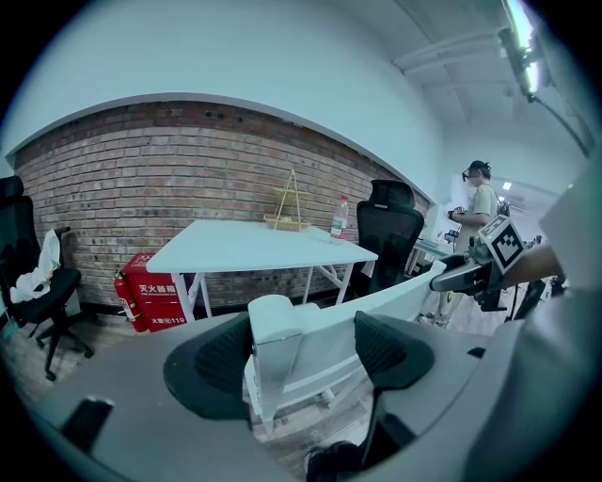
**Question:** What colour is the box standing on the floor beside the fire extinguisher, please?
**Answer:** The box is red.

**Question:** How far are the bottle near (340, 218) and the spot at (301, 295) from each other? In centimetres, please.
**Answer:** 90.7 centimetres

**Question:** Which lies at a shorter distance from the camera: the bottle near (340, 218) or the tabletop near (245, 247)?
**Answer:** the tabletop

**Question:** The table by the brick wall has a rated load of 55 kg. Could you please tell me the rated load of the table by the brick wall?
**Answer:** 55 kg

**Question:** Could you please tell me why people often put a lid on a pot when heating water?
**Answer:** A lid keeps heat and steam in, so the water boils faster.

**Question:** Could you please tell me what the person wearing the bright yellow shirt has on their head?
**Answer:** The person's shirt is pale rather than bright yellow, and they are wearing a dark cap.

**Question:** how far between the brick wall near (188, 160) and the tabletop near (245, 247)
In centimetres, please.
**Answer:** 66.0 centimetres

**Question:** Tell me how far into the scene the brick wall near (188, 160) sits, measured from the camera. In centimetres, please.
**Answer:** 59.7 centimetres

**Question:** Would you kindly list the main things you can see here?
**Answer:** I can see a table with a bottle and a small wooden frame on it, office chairs, a fire extinguisher beside a box, a brick wall, a person and gripper jaws.

